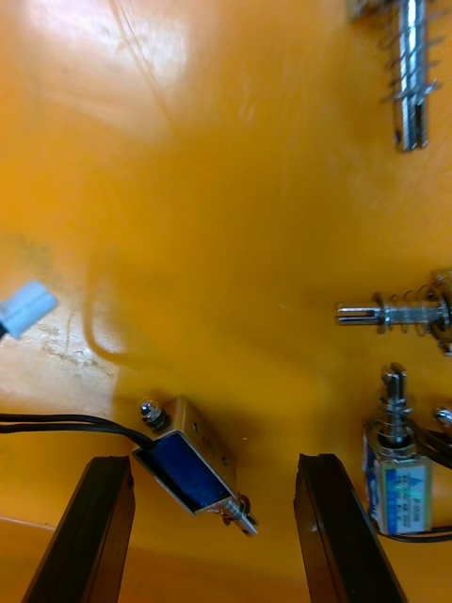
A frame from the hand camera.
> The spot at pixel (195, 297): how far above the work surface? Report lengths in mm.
0
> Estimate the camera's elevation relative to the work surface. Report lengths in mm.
81
